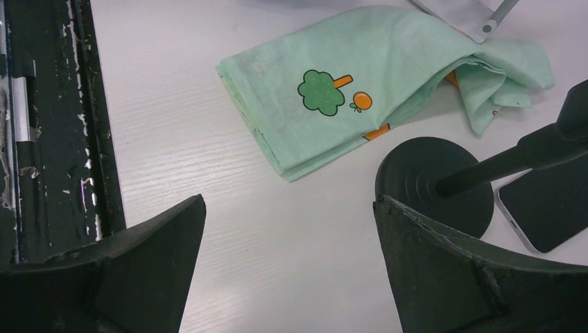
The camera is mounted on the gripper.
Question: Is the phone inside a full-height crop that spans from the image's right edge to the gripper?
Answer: Yes

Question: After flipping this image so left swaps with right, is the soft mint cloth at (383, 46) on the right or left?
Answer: Left

